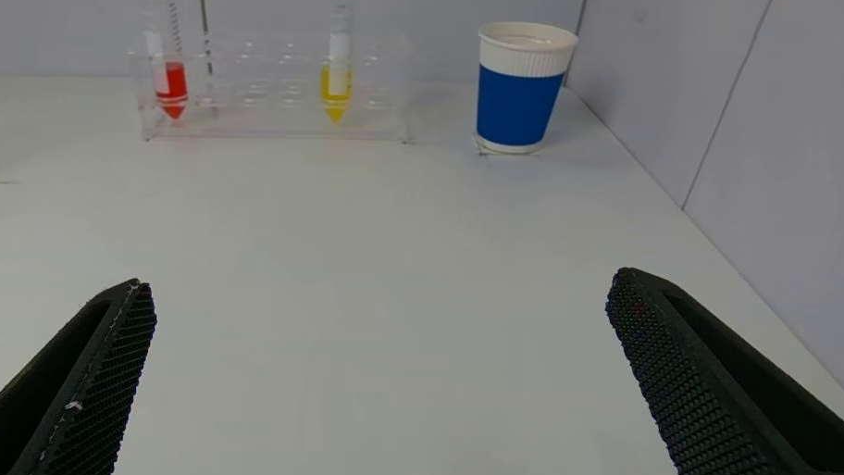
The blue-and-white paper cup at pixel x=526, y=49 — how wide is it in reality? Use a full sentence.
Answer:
The breadth of the blue-and-white paper cup at pixel x=526, y=49 is about 63 millimeters.
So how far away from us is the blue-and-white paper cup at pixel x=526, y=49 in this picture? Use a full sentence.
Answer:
In camera coordinates, the blue-and-white paper cup at pixel x=526, y=49 has a depth of 455 millimeters.
